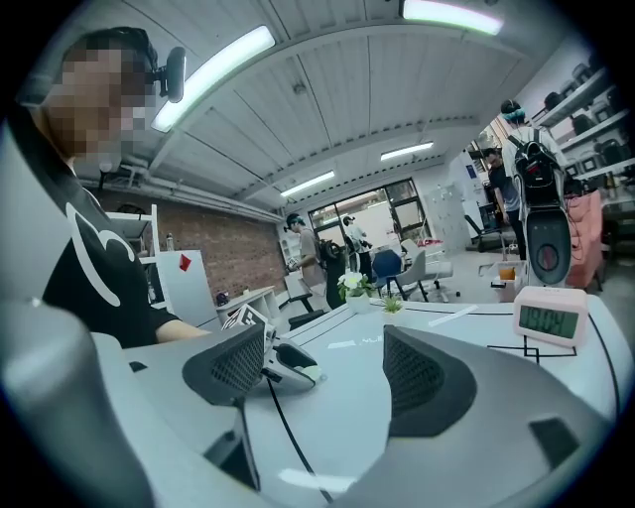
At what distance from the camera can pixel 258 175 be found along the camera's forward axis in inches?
105.43

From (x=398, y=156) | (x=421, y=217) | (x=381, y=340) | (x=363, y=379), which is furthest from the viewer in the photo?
(x=421, y=217)

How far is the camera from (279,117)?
5.060 feet

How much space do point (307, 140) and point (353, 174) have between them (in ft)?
6.35

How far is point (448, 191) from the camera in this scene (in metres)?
3.15

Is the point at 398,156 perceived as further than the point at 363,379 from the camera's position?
Yes

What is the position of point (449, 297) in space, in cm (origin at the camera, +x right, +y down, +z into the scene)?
(171.9, 56.4, 153.3)

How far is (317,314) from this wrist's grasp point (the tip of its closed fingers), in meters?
0.93

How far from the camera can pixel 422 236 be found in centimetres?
369.3

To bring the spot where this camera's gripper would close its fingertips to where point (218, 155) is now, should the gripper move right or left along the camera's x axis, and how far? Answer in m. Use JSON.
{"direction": "left", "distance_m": 1.502}

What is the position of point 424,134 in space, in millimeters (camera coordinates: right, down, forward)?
(2261, -2537, 2270)

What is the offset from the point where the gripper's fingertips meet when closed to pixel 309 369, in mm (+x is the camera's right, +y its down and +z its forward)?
(-11, 194, 166)

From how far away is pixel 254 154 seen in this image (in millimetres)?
2086

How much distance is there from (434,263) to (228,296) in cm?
300.5

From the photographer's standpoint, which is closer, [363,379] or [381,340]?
[363,379]

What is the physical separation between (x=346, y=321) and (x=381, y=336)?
0.16 m

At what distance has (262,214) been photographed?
372.3 centimetres

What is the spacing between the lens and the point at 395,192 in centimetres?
377.7

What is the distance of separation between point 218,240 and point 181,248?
80.5cm

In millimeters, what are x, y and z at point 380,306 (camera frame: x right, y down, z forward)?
(232, 193, 514)

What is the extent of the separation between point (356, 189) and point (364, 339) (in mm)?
4367

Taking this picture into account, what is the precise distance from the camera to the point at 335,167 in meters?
3.17

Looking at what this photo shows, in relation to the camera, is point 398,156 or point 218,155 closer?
point 218,155

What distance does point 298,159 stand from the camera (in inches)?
100.80

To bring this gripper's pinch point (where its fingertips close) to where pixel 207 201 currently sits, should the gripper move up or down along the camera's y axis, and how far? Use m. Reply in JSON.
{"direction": "up", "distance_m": 0.954}

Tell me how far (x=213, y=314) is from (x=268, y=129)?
8.282 ft

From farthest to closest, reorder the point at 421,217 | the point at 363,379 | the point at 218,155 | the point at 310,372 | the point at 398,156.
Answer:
1. the point at 421,217
2. the point at 398,156
3. the point at 218,155
4. the point at 310,372
5. the point at 363,379
